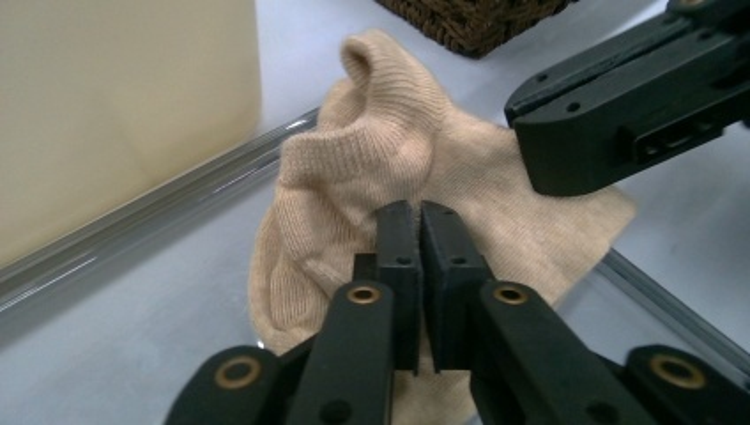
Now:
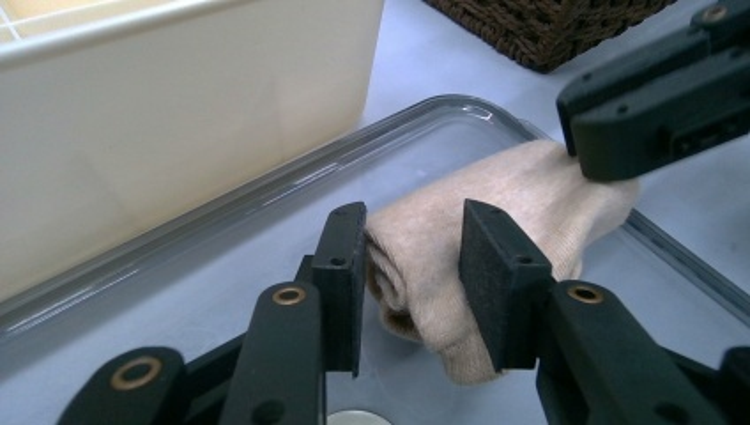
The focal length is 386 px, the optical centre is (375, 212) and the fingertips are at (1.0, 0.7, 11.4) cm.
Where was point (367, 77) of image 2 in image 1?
[254, 70]
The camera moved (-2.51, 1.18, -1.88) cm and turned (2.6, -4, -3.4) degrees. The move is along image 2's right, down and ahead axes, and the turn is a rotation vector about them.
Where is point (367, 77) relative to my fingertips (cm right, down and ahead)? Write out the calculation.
Same point in image 1: (254, 70)
Lens distortion: small
Corrected for the turn = (254, 70) rotated by (-2.6, 4, 3.4) degrees = (292, 86)
Disparity in x = 292 - 367 = -75 px
Pixels from centre = 292 - 375 = -83 px
Depth = (focal length * move right - pixels from centre * move ahead) / disparity = (386 * (-2.51) - (-83) * (-1.88)) / (-75) = (-968.86 - 156.04) / (-75) = -1124.9 / (-75) = 15.0 cm
Right of the camera = (x - centre x) * depth / focal length = (367 - 375) * 15.0 / 386 = -0.3 cm
Down from the camera = (y - centre y) * depth / focal length = (77 - 212) * 15.0 / 386 = -5.2 cm
From the fingertips = (right, down, depth) - fingertips = (-0.3, -5.2, 15.0) - (1.0, 0.7, 11.4) = (-1.3, -5.9, 3.6) cm
Between the fingers? no
